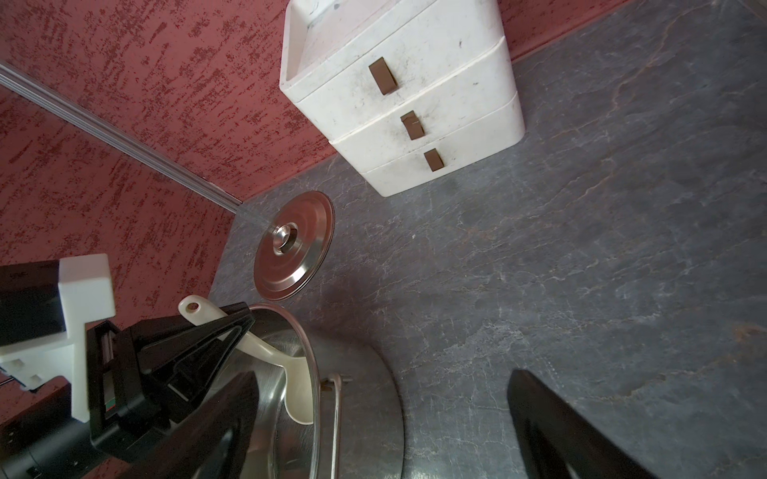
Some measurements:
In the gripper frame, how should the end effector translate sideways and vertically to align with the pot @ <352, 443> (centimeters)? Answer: 2.6 cm left; 19.6 cm down
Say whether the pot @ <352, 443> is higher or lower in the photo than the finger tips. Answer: lower
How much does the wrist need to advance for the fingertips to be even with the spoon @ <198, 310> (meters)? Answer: ~0.102 m
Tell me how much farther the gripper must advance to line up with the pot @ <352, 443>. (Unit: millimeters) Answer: ~85 mm
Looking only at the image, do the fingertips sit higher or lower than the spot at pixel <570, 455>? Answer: higher
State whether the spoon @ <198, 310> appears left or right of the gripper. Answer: left
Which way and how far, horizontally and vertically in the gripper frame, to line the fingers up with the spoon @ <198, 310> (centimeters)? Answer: 14.5 cm left; 5.8 cm down
